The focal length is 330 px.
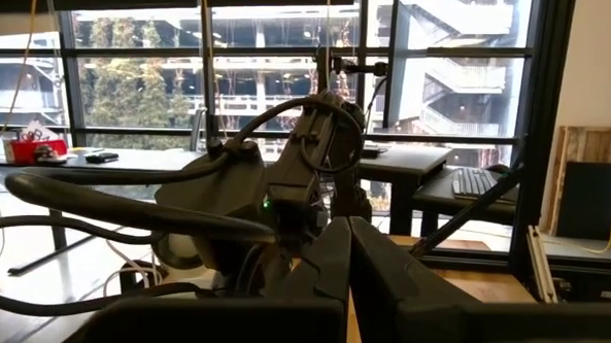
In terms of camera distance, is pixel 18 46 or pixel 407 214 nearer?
pixel 407 214

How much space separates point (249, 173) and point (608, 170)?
3.561 meters

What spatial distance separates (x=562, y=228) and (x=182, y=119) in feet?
11.616

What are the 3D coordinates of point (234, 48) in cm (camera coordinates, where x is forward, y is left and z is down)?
(300.5, 63.7, -110.1)

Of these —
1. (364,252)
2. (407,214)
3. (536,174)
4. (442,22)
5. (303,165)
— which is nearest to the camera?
(364,252)

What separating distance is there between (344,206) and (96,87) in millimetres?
3377

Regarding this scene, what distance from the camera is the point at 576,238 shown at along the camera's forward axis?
2808mm

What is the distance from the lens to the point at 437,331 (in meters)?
0.045

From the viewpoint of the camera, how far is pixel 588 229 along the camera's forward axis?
2.778 m

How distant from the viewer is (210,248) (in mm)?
205

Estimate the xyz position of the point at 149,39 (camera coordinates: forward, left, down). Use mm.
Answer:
(3067, 1424, -1208)

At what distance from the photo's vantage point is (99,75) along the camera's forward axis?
317.8 cm

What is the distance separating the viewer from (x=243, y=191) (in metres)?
0.211

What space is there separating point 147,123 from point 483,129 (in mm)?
3074

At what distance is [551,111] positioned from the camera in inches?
25.51

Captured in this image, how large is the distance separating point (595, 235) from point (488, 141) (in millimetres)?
1195

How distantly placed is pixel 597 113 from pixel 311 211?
3.327m

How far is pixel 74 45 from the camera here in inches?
124.15

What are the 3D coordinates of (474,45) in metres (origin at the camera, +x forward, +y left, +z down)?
(2.765, -1.424, -1.059)

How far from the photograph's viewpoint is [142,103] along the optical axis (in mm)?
3170

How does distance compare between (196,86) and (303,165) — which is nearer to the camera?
(303,165)

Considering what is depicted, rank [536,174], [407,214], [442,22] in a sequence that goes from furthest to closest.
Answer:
[442,22], [407,214], [536,174]
